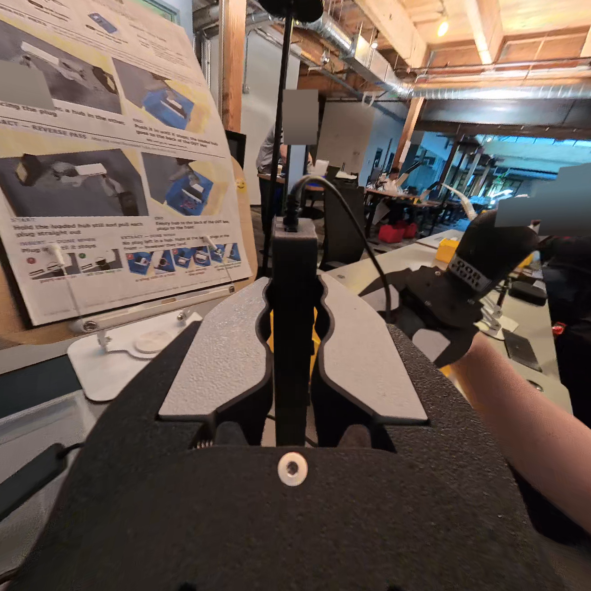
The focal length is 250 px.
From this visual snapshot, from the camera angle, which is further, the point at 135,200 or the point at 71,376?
the point at 71,376

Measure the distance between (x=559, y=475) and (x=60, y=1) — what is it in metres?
0.789

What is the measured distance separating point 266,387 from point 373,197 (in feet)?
17.422

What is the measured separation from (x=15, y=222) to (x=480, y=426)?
0.387 metres

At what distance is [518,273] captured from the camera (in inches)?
55.76

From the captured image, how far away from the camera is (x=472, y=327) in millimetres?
231

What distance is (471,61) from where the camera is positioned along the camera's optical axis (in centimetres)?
451.0

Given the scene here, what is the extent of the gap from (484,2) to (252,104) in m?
3.539

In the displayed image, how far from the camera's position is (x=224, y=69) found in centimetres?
242.1

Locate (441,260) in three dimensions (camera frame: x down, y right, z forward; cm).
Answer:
(-20.9, 88.1, 150.0)

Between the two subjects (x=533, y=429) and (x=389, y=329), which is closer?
(x=389, y=329)

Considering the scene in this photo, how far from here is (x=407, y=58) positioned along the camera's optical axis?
4.445m

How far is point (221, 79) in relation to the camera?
2.491 m

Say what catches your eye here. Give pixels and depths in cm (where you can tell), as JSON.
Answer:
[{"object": "long black USB hub", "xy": [294, 288], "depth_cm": 11.9}, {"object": "instruction sheet", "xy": [106, 154], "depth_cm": 29.2}, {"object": "black cable", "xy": [347, 211]}]

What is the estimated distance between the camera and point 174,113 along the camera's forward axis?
35.2cm

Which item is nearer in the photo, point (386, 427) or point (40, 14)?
point (386, 427)

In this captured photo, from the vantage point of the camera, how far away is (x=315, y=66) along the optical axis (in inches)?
190.74

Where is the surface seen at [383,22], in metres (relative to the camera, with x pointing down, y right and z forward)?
(-4.042, 1.297, 3.673)
